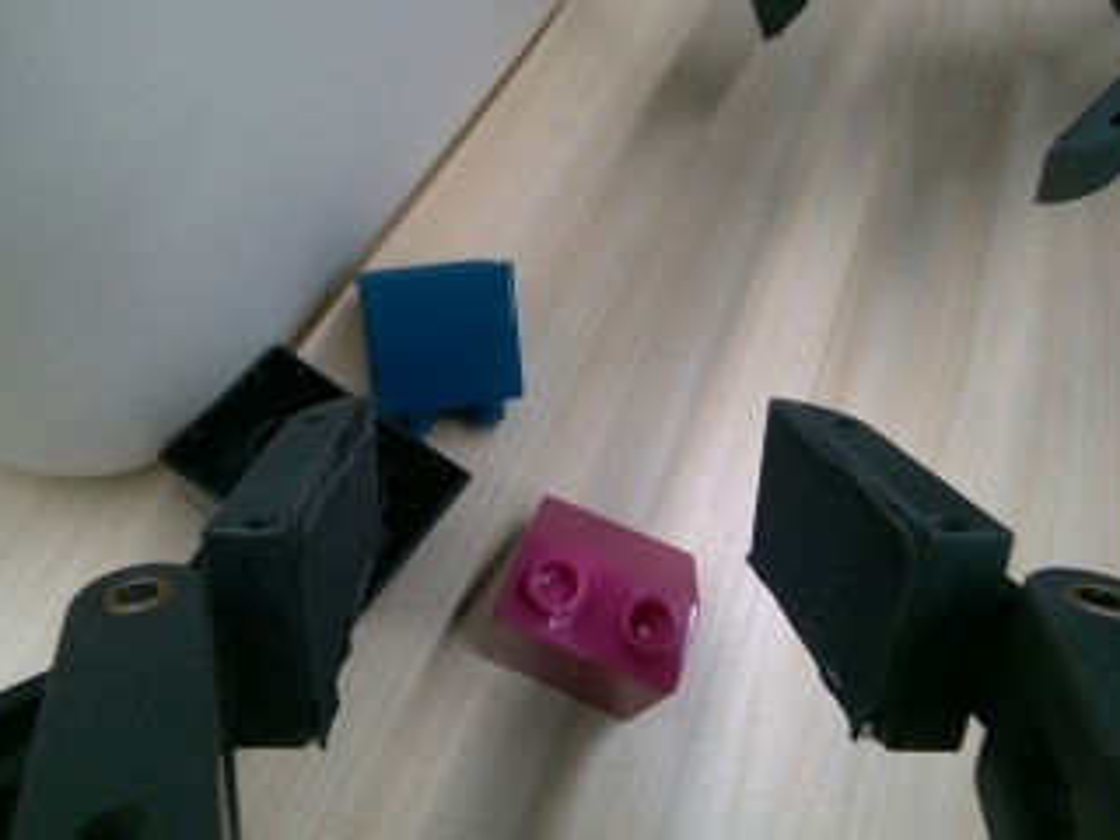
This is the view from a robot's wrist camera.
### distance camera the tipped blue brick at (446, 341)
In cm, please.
Approximately 16 centimetres.

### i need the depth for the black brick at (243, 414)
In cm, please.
It's about 14 centimetres away.

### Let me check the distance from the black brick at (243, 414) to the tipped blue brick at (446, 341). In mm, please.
The distance is about 42 millimetres.

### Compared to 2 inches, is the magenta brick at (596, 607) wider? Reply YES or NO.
NO

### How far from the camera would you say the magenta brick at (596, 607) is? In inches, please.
5 inches or so.

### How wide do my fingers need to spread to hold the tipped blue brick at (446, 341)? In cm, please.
Looks like 3 centimetres.

